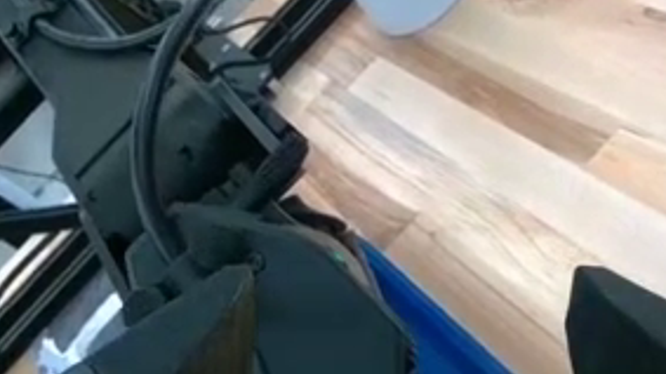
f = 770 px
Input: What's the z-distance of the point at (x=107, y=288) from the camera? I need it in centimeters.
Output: 76.6 cm
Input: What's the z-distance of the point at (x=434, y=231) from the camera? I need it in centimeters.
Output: 55.4 cm
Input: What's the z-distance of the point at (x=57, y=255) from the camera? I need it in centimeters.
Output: 84.1 cm
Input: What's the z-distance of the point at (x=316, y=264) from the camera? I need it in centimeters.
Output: 20.1 cm
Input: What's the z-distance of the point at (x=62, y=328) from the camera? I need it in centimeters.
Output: 77.2 cm
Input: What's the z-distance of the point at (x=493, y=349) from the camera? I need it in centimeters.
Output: 46.9 cm
